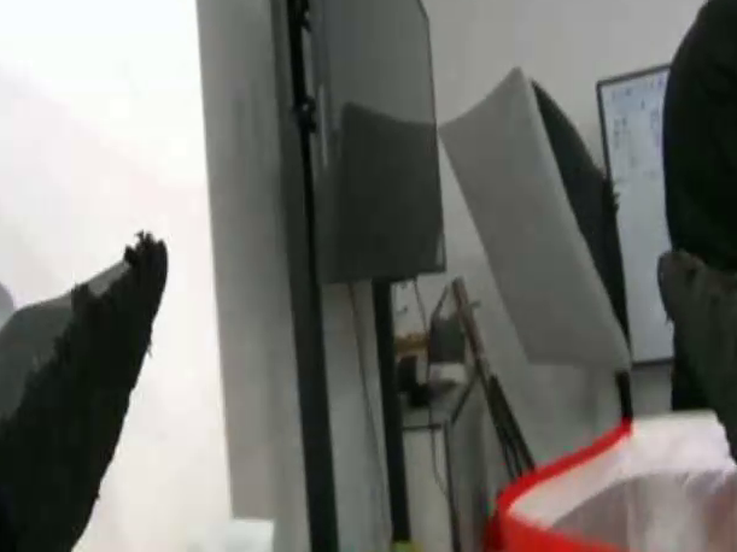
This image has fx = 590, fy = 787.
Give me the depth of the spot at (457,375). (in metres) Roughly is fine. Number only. 2.43
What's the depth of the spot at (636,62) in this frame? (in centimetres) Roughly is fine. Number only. 269
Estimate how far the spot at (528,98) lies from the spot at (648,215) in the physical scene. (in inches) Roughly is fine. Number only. 48
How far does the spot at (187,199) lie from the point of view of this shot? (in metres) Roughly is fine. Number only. 0.90
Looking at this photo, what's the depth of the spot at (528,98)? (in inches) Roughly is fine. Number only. 61
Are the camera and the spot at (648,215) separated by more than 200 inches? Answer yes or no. No
